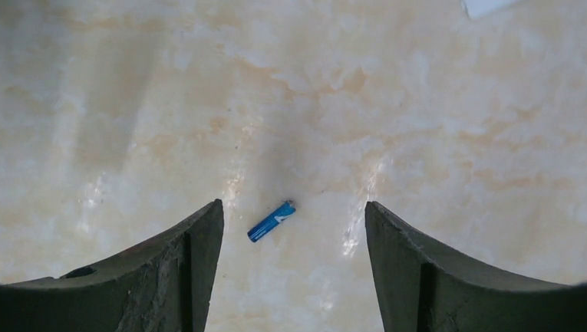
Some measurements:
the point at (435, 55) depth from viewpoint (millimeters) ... 255
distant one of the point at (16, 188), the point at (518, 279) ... point at (16, 188)
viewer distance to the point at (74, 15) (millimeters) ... 250
